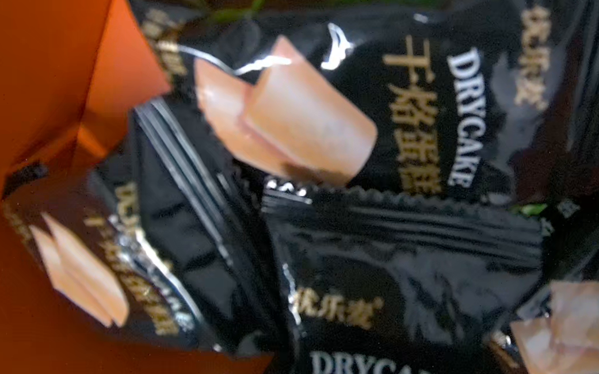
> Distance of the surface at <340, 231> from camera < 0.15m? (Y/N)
Y.
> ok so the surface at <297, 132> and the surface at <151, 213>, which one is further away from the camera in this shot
It would be the surface at <151, 213>.
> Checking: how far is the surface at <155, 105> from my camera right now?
That's 0.077m.
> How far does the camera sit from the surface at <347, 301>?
Roughly 0.071m from the viewpoint.
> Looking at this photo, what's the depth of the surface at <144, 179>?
0.084m.
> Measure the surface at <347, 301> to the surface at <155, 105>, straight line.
0.049m or so.
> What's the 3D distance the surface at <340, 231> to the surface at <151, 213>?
My estimate is 0.041m.
